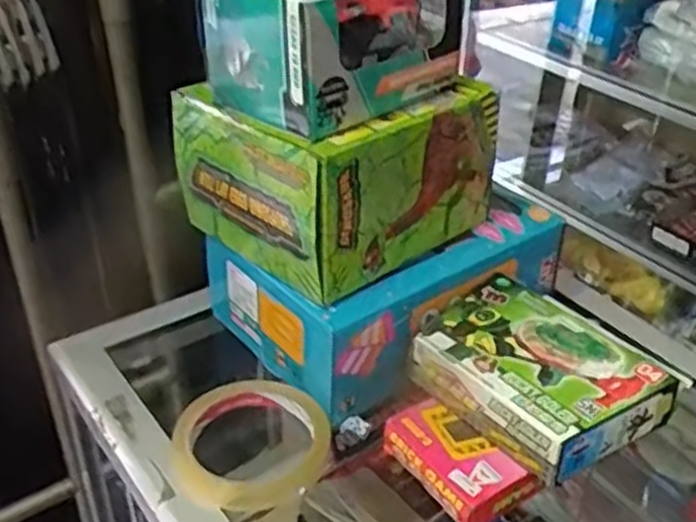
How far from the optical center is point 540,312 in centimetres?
50.2

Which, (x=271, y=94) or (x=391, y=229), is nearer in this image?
(x=271, y=94)

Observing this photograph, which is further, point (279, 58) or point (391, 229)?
point (391, 229)

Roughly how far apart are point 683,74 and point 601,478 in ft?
2.39

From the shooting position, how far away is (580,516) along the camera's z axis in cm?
141.0

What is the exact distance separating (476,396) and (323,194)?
14.8 cm

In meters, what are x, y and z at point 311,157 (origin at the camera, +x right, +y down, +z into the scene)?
(-0.020, -0.057, 0.430)

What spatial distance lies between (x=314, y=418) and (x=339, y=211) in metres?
0.14

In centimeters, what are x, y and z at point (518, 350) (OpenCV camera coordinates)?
(10.4, 5.5, 47.1)

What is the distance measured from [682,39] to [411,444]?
2.666 feet

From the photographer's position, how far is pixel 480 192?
21.46 inches

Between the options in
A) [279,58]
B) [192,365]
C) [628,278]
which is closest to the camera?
[279,58]

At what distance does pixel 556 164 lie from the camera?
2.85 metres

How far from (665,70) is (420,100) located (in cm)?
75.2

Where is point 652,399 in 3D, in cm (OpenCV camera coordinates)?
(17.8, 8.1, 44.6)

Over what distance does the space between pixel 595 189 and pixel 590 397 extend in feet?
2.95

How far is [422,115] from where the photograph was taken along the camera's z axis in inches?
18.61

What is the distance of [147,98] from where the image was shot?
2.308ft

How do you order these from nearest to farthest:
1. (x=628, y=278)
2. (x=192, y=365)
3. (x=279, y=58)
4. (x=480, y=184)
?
(x=279, y=58) → (x=480, y=184) → (x=192, y=365) → (x=628, y=278)

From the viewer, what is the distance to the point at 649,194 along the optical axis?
46.88 inches

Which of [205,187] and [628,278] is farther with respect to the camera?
[628,278]

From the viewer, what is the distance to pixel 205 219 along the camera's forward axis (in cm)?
54.1

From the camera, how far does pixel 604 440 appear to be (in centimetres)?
43.4
